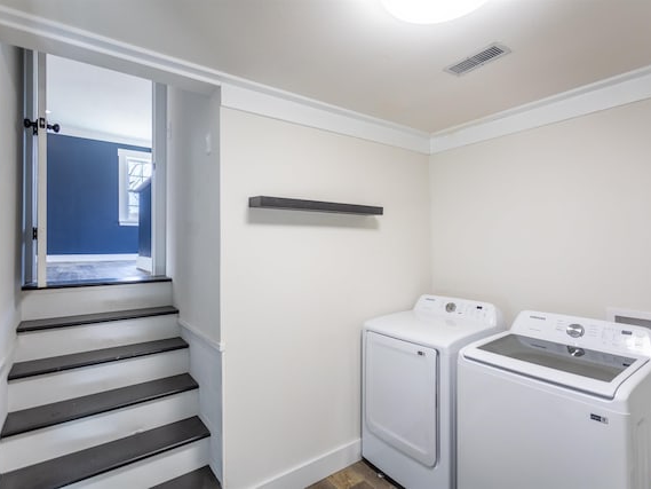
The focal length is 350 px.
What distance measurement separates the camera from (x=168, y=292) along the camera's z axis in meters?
2.78

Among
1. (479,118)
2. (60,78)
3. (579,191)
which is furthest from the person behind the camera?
(60,78)

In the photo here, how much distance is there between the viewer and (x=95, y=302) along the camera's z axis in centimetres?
250

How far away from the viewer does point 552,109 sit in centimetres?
202

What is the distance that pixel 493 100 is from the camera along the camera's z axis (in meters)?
2.02

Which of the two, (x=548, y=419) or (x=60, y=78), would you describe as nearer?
(x=548, y=419)

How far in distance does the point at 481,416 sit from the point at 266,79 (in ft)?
6.39

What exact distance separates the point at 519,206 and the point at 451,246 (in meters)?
0.58

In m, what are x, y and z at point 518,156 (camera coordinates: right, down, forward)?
(1.26, -0.58, 2.21)

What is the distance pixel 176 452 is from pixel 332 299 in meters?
1.18

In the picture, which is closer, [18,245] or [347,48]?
[347,48]

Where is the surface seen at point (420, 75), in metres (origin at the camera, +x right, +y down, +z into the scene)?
(0.48, -0.86, 1.74)

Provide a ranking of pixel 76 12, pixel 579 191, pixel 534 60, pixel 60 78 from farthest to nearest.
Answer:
pixel 60 78 > pixel 579 191 > pixel 534 60 > pixel 76 12

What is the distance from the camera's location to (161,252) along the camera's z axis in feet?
10.2

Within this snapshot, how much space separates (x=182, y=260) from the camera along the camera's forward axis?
8.19 ft

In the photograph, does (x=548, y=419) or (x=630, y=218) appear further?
(x=630, y=218)

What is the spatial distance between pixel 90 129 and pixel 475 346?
6.34m

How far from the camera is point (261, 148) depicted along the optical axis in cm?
191

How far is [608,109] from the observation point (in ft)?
5.94

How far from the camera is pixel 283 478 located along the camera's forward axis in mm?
1943

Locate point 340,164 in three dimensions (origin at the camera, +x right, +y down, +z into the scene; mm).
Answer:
(98, -520, 2238)

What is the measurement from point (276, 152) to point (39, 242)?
5.61 ft

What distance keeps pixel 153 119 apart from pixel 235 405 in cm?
272
